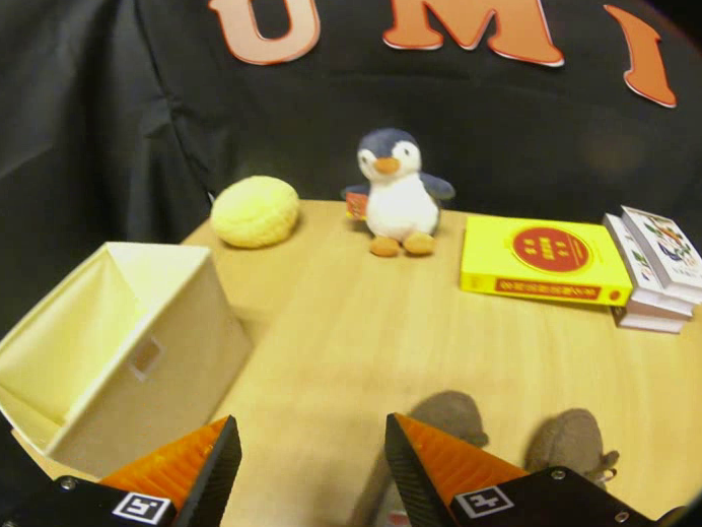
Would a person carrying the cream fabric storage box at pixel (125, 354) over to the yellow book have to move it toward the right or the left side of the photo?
Right
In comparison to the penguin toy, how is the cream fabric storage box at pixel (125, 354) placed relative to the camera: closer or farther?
Closer
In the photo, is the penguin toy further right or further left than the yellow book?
Left
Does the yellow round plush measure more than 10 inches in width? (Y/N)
N
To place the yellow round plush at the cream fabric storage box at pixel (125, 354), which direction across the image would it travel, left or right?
Left
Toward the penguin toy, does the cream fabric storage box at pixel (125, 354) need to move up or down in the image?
Up
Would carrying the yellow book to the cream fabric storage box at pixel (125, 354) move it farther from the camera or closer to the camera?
Closer
